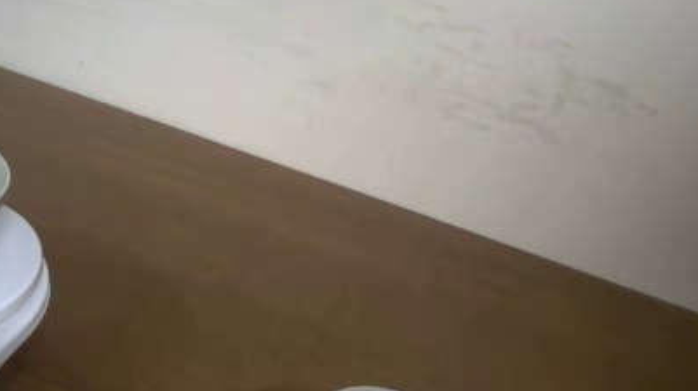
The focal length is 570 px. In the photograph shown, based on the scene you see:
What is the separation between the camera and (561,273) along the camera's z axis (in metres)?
0.62

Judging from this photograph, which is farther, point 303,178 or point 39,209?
point 303,178

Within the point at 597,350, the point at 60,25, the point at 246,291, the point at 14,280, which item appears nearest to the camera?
the point at 14,280

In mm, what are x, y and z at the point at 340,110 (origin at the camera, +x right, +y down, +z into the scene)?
(-10, -90, 611)

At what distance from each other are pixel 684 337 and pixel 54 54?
734 mm

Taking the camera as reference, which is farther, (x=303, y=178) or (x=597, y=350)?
(x=303, y=178)

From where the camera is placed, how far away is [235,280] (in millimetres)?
416

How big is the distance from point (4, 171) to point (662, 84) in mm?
566

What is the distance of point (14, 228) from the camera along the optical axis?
321 mm

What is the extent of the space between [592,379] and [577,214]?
0.715 ft

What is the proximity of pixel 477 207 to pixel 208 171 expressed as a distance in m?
0.30

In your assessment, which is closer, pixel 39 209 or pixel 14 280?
pixel 14 280

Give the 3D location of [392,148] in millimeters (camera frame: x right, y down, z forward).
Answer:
(46, -50, 621)

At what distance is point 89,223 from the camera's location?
1.381 ft

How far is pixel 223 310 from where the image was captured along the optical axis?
0.38 meters

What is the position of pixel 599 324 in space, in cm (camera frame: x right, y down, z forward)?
(23.9, 12.4, 54.5)

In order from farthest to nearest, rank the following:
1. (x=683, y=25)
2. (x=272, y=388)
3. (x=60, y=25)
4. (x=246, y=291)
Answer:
(x=60, y=25) > (x=683, y=25) > (x=246, y=291) > (x=272, y=388)

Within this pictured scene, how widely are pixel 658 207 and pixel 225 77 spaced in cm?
48.2

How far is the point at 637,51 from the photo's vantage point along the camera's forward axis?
558 millimetres

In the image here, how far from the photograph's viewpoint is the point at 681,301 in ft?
2.15

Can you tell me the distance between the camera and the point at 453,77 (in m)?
0.59

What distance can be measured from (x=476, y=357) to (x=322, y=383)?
13.9 cm

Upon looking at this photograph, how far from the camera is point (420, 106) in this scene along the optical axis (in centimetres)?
60.1
